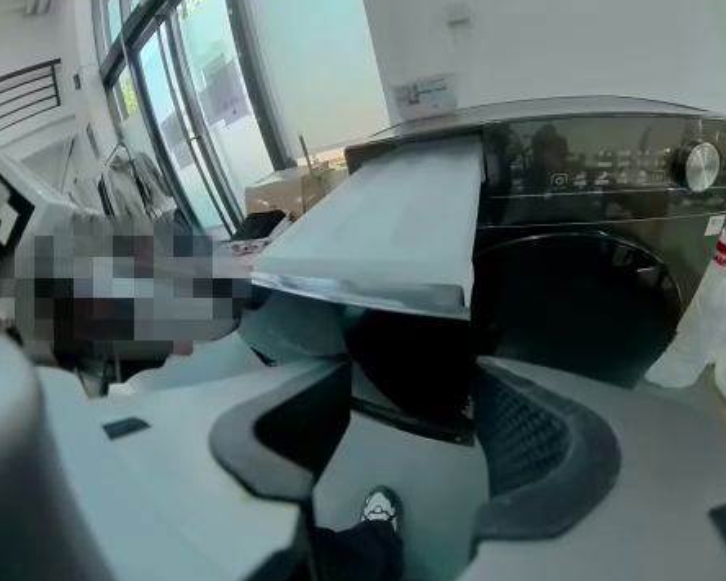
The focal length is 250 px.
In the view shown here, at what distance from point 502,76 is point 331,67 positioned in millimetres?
943

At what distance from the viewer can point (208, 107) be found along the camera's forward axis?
1.495m

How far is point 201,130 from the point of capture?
161.7 cm

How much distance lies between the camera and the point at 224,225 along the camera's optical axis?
7.246ft

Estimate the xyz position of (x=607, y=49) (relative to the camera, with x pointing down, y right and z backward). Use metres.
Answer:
(-0.858, 0.875, -0.343)

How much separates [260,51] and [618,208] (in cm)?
194.7

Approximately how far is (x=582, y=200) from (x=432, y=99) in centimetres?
37.3

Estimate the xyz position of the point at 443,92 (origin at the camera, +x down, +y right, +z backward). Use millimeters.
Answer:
(-393, 150, -372)

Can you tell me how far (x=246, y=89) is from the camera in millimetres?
1284

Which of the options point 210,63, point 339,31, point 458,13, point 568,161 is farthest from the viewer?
point 210,63

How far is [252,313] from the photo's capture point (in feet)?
0.445

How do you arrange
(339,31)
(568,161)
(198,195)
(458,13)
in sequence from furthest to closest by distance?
(198,195), (339,31), (458,13), (568,161)

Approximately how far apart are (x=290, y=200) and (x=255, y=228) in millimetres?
222

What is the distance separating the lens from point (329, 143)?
4.495ft

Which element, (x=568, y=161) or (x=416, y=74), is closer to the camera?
(x=568, y=161)

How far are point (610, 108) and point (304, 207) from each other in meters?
1.207

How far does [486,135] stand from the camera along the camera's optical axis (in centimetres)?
21.2

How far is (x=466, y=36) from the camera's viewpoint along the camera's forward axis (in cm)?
56.1

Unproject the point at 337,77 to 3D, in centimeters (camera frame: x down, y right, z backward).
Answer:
(-114.9, -19.4, -106.2)

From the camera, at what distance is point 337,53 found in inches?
37.95

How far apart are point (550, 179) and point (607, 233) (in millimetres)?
107

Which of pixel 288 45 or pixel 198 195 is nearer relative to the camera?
pixel 288 45
